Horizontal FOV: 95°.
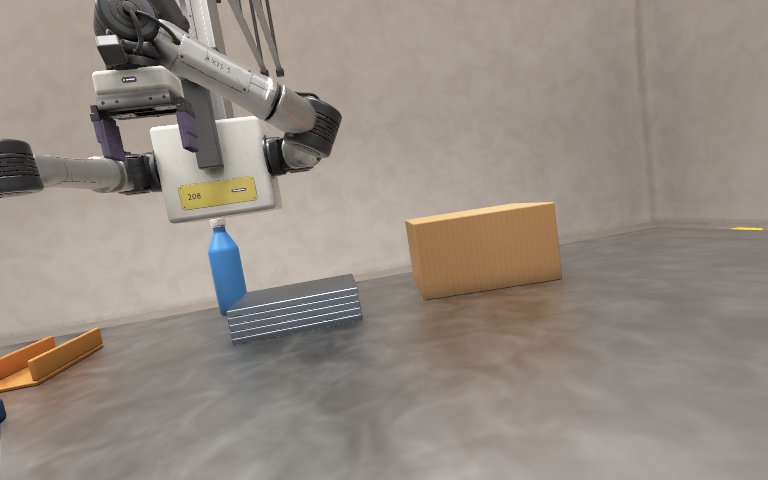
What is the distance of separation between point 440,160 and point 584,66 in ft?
10.131

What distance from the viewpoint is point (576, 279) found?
66.4cm

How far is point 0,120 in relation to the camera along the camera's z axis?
4900 millimetres

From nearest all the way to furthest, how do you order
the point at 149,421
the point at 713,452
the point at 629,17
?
the point at 713,452 < the point at 149,421 < the point at 629,17

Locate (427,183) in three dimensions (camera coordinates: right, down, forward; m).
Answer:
(0.726, -0.943, 5.883)

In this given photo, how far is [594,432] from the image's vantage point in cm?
26.4

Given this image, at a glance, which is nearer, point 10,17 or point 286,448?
point 286,448

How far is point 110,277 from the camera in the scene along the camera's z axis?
5.252 meters

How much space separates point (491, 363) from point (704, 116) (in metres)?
7.276

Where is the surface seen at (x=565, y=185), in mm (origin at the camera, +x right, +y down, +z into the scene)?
(3226, -969, 6266)

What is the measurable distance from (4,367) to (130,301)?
576.6 centimetres

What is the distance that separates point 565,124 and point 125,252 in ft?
24.401

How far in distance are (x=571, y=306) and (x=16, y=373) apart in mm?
909

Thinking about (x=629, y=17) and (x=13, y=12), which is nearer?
(x=13, y=12)

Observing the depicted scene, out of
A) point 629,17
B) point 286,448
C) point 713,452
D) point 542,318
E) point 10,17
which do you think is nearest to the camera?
point 713,452

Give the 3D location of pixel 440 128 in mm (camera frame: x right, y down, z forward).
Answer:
(938, -1851, 5851)

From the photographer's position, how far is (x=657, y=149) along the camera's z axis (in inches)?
247.41

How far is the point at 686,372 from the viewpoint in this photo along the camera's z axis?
321 millimetres

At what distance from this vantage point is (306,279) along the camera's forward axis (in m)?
5.692

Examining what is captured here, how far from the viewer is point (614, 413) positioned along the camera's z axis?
28.1 cm

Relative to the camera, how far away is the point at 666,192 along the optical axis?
6.251 meters

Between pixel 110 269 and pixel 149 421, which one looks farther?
pixel 110 269

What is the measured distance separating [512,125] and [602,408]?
6445 millimetres
